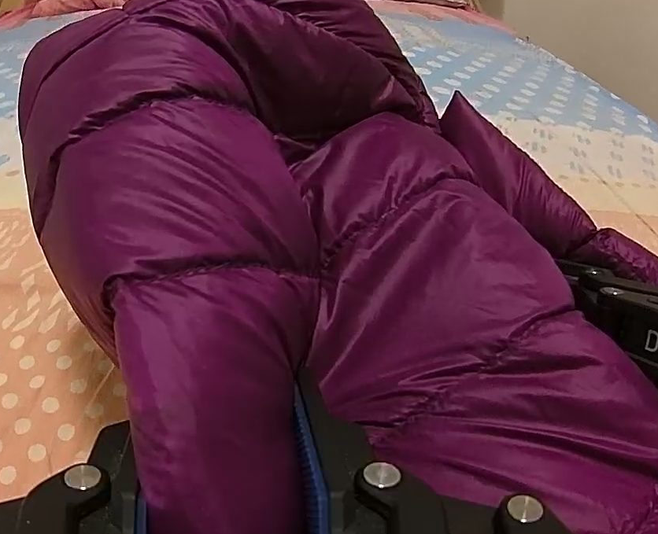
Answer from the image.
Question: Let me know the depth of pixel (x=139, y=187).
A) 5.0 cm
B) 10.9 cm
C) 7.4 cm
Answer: B

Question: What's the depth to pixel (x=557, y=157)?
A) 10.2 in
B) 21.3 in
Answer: B

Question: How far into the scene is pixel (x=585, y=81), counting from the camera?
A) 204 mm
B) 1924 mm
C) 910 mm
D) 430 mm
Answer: C

